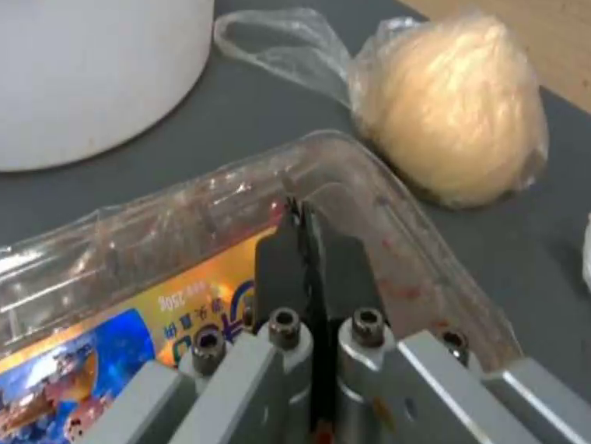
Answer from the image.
Q1. Is pixel <372, 384> in front of the bagged pale bun at pixel <451, 108>, as seen from the camera? Return a boolean.
A1. true

Q2. Which is the more faraway one, the tray at pixel <90, 260> or pixel <182, 389>?
A2. tray at pixel <90, 260>

Q3. How far back from the lens is pixel <494, 163>? Report lengths in m. Number only.
A3. 0.174

Q4. Is pixel <210, 58> at a shallower depth than pixel <457, 118>? Return a boolean.
A4. false

Q5. Looking at this photo, what's the depth of pixel <59, 81>? Report lengths in m. Number only.
A5. 0.151

Q6. From where this photo was taken, how far away is pixel <192, 211>? Report lengths in m. Number only.
A6. 0.172

Q7. From pixel <457, 118>, how far is the tray at pixel <90, 260>? Report lengths in m. Number only.
A7. 0.165

Q8. Let me check the distance from pixel <182, 389> to the bagged pale bun at pixel <451, 108>. Report lengths in m. Number only.
A8. 0.146

